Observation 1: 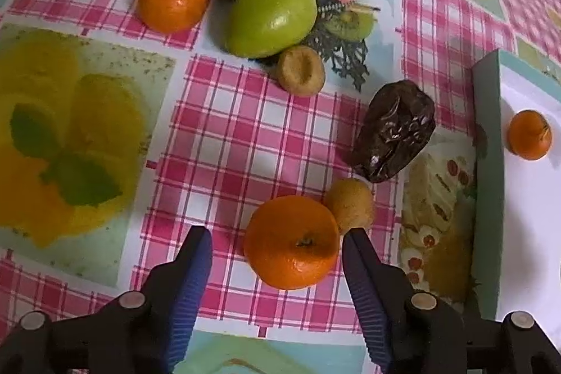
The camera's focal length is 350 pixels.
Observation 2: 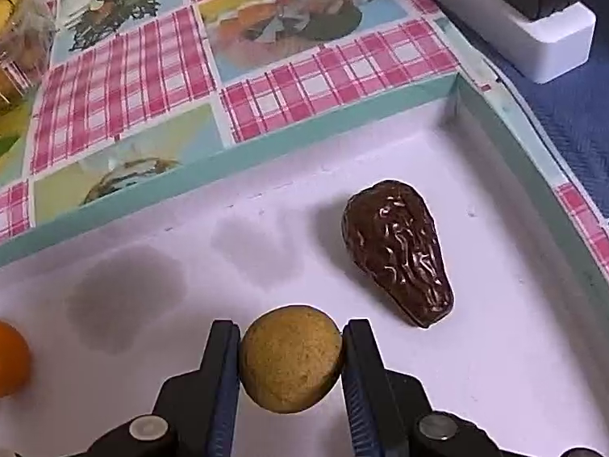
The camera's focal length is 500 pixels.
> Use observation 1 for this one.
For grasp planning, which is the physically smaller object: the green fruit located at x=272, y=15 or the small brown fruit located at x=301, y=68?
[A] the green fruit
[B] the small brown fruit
B
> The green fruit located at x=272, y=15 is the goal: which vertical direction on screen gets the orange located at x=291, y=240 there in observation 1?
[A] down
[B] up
B
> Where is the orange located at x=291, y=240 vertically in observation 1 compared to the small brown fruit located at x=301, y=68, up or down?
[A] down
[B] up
A
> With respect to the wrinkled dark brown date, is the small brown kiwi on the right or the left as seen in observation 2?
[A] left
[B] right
A
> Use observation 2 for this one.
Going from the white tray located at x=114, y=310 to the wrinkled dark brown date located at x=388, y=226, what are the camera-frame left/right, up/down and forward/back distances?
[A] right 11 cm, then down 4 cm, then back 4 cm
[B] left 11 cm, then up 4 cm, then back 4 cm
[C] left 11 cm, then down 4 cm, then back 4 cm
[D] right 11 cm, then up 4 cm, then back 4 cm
D
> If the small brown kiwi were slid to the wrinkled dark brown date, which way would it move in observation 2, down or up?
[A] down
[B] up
B
